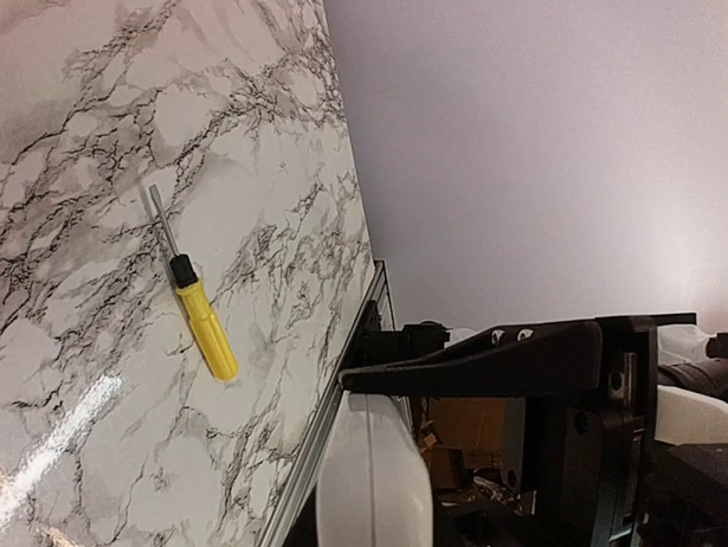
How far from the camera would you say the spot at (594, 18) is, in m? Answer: roughly 0.468 meters
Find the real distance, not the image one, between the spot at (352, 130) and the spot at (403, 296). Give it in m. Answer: roughly 0.338 meters
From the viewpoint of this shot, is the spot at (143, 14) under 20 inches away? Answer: yes
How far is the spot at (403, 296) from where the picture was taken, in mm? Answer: roughly 799 millimeters
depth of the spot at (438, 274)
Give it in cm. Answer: roughly 75.5 centimeters
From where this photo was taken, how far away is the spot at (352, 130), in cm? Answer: roughly 65.6 centimeters
